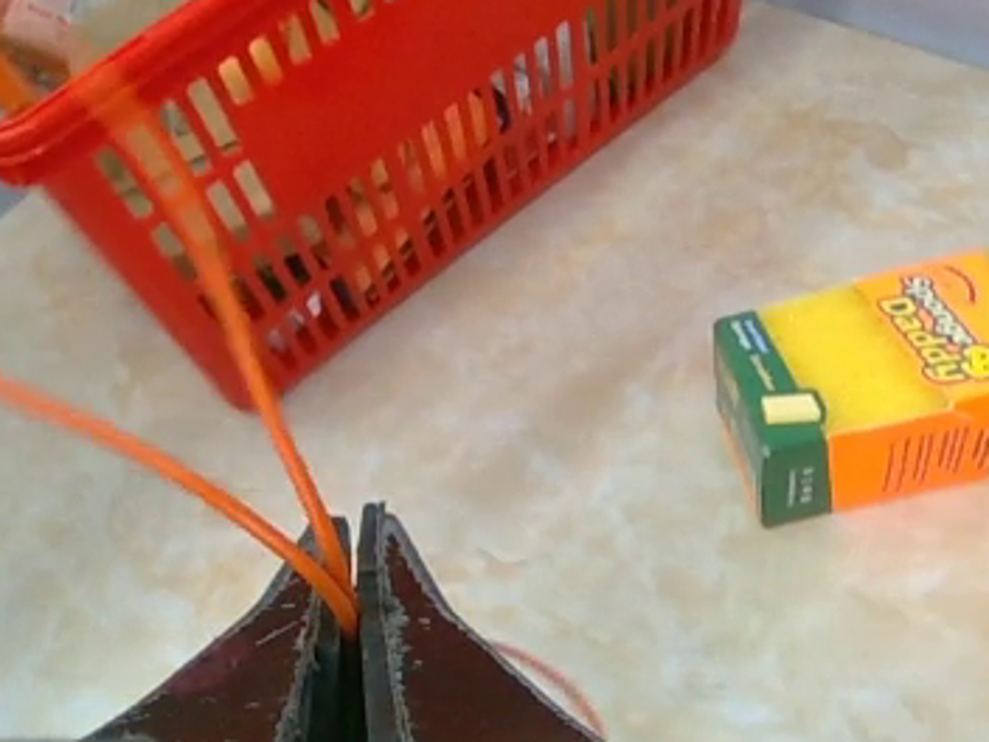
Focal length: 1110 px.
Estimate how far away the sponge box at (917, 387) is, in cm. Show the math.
Actual size ~ 9.3 cm
Opposite edges: (888, 274), (944, 486)
Size in pixels = sqrt((944 - 888)**2 + (486 - 274)**2) = 219 px
Distance from the camera = focal length * actual size / size in pixels = 1110 * 9.3 / 219 = 47.1 cm
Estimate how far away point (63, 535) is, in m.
0.589
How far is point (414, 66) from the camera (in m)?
0.504
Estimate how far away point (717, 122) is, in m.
0.643
